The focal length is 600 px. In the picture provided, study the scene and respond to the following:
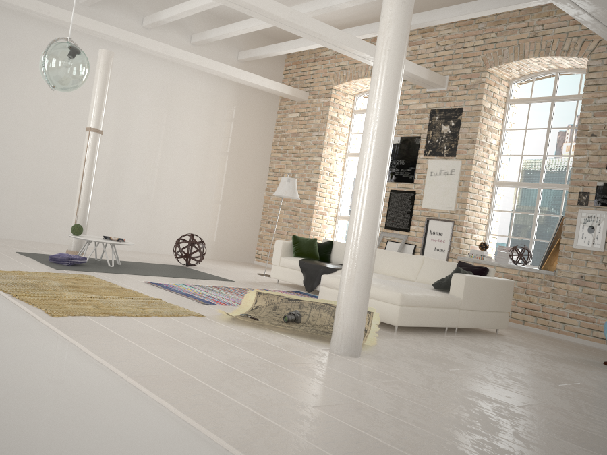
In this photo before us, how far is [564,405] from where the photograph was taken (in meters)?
4.35

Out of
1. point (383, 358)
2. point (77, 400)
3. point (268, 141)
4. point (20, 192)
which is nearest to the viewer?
point (77, 400)

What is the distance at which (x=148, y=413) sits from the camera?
268 centimetres

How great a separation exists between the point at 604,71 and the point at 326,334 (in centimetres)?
551

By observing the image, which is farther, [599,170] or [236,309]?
[599,170]

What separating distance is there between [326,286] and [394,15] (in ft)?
11.0

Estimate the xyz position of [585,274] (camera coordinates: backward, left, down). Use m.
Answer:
(-8.23, -3.57, 0.60)

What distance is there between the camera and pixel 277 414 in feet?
9.73

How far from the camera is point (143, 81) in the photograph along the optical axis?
10.7 meters

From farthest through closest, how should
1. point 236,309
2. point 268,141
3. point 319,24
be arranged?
point 268,141 → point 319,24 → point 236,309

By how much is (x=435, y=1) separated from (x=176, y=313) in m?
7.07

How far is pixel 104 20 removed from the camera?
33.1ft

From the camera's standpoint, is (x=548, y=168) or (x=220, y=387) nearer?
(x=220, y=387)

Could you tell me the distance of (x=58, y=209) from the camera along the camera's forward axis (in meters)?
9.86

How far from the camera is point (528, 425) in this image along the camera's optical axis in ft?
11.9

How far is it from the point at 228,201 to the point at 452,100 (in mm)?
4812

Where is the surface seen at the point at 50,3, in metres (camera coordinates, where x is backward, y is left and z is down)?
(-9.40, 4.15, -3.71)

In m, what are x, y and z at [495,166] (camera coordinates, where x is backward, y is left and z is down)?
(-9.95, -3.00, -0.97)

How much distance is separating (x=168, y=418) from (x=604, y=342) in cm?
685

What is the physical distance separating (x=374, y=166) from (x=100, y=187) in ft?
23.1

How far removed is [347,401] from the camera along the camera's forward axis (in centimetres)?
343

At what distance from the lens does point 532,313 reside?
28.4ft

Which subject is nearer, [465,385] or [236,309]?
[465,385]
